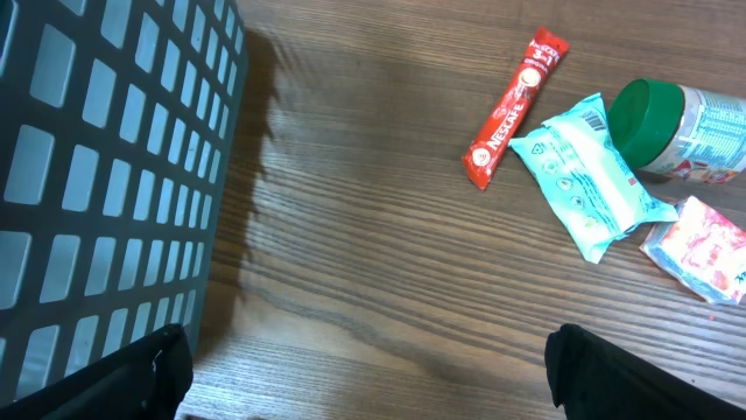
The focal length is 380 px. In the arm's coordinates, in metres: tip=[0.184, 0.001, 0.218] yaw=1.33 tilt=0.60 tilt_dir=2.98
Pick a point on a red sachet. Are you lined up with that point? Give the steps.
Red sachet: at (548, 48)
Going straight down, the gripper lands at: (386, 287)
Gap right in the picture ≈ 0.143 m
Gap up in the picture ≈ 0.211 m
Picture right, in the arm's axes = (cos(yaw), sin(yaw)) = (cos(1.33), sin(1.33)) = (0.238, 0.971)
Picture up, in the arm's axes = (-sin(yaw), cos(yaw)) = (-0.971, 0.238)
Move = gap right × picture right + gap up × picture up = 0.143 × (0.238, 0.971) + 0.211 × (-0.971, 0.238) = (-0.171, 0.189) m
Goal = tip + move = (0.184, 0.001) + (-0.171, 0.189) = (0.013, 0.190) m
Length of the move = √((-0.171)² + 0.189²) = 0.255 m
Lined up (within 0.02 m)? 0.255 ≥ 0.02, so no
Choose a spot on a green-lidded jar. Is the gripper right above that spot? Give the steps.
Green-lidded jar: at (677, 124)
Going straight down, the gripper lands at: (386, 287)
Gap right in the picture ≈ 0.207 m
Gap up in the picture ≈ 0.121 m
Picture right, in the arm's axes = (cos(yaw), sin(yaw)) = (cos(1.33), sin(1.33)) = (0.238, 0.971)
Picture up, in the arm's axes = (-sin(yaw), cos(yaw)) = (-0.971, 0.238)
Move = gap right × picture right + gap up × picture up = 0.207 × (0.238, 0.971) + 0.121 × (-0.971, 0.238) = (-0.068, 0.230) m
Goal = tip + move = (0.184, 0.001) + (-0.068, 0.230) = (0.116, 0.231) m
Length of the move = √((-0.068)² + 0.230²) = 0.240 m
Lined up (within 0.02 m)? 0.240 ≥ 0.02, so no
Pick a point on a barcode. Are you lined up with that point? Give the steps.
Barcode: at (591, 117)
Going straight down, the gripper lands at: (386, 287)
Gap right in the picture ≈ 0.165 m
Gap up in the picture ≈ 0.139 m
Picture right, in the arm's axes = (cos(yaw), sin(yaw)) = (cos(1.33), sin(1.33)) = (0.238, 0.971)
Picture up, in the arm's axes = (-sin(yaw), cos(yaw)) = (-0.971, 0.238)
Move = gap right × picture right + gap up × picture up = 0.165 × (0.238, 0.971) + 0.139 × (-0.971, 0.238) = (-0.096, 0.193) m
Goal = tip + move = (0.184, 0.001) + (-0.096, 0.193) = (0.088, 0.194) m
Length of the move = √((-0.096)² + 0.193²) = 0.216 m
Lined up (within 0.02 m)? 0.216 ≥ 0.02, so no
